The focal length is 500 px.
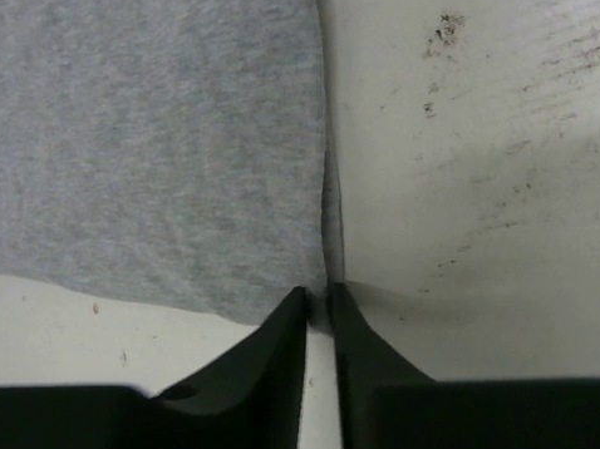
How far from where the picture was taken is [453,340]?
0.128 m

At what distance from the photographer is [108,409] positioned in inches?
1.34

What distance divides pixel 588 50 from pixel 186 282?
14.5cm

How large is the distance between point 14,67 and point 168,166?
10.4 centimetres

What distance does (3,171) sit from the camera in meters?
0.251

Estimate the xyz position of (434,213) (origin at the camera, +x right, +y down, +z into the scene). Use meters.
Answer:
(0.034, -0.003, 0.124)

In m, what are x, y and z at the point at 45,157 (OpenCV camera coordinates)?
(-0.111, -0.029, 0.225)

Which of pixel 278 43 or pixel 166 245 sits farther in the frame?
pixel 166 245

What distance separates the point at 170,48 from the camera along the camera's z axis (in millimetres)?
165

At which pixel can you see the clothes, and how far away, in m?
(121,114), 0.188 m

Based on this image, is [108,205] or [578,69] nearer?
[578,69]

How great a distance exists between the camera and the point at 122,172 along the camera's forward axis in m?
0.194

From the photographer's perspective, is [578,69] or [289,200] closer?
[578,69]

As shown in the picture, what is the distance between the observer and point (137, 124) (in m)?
0.183

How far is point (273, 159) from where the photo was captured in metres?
0.149

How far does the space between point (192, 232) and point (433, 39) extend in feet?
0.338

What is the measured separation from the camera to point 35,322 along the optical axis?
0.273 meters
